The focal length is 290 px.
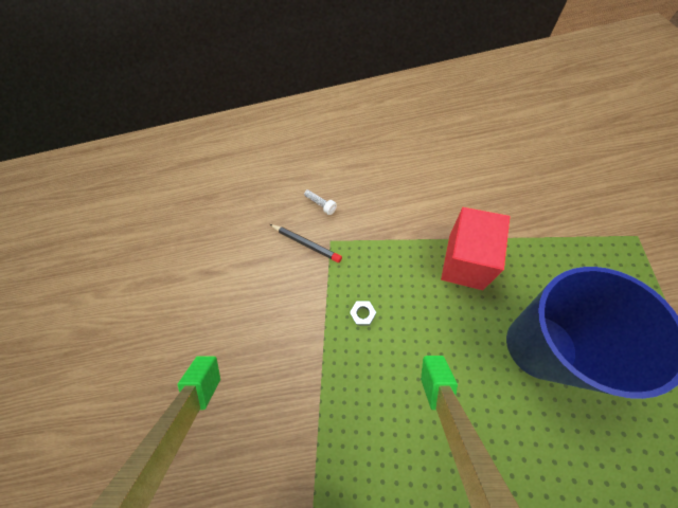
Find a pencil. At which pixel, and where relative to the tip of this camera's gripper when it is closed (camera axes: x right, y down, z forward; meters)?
(308, 243), offset (-0.022, -0.062, 0.163)

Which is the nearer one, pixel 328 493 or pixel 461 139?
pixel 328 493

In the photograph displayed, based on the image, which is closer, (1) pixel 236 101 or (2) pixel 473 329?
(2) pixel 473 329

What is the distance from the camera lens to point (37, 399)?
271 mm

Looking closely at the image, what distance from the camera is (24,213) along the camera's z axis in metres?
0.376

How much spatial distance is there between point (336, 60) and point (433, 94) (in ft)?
0.911

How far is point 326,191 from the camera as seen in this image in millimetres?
332

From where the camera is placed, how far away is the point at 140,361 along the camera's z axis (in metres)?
0.275

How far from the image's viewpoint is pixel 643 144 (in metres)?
0.308

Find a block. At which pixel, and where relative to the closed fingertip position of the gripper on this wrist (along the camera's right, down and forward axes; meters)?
(476, 249), offset (0.115, -0.056, 0.093)

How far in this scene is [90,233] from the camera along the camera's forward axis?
1.144ft

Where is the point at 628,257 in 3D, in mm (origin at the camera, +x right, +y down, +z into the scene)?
(257, 3, 259)

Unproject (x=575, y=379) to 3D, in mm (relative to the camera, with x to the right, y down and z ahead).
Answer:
(132, 70, 163)

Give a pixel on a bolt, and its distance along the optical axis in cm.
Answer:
[322,202], 31.3 cm

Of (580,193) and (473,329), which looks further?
(580,193)

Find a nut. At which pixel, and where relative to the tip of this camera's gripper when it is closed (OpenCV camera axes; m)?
(359, 307), offset (0.027, -0.004, 0.130)

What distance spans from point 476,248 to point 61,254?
1.454 ft

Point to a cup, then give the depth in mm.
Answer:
[599,334], 210 mm

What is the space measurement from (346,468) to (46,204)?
0.473 meters

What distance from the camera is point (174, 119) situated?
0.611 metres

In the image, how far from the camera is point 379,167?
337 millimetres

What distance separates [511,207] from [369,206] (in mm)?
143
